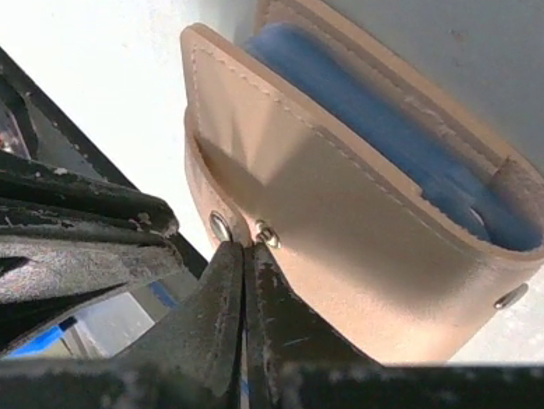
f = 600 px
- The spot at <11, 275> or the spot at <132, 171>: which one is nearer the camera?
A: the spot at <11, 275>
B: the spot at <132, 171>
- A: the spot at <11, 275>
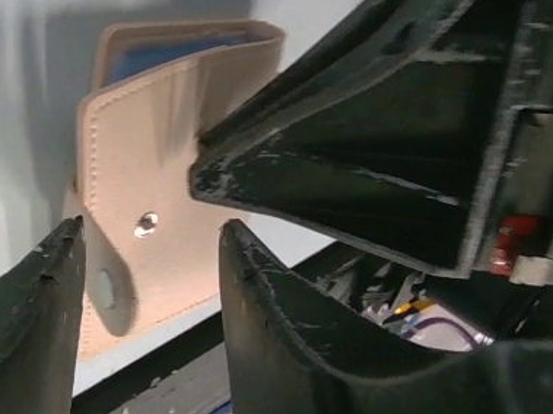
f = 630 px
- The spot at <498, 188> or the spot at <50, 391>: which one is nearer the camera?
A: the spot at <50, 391>
B: the spot at <498, 188>
- A: the spot at <50, 391>
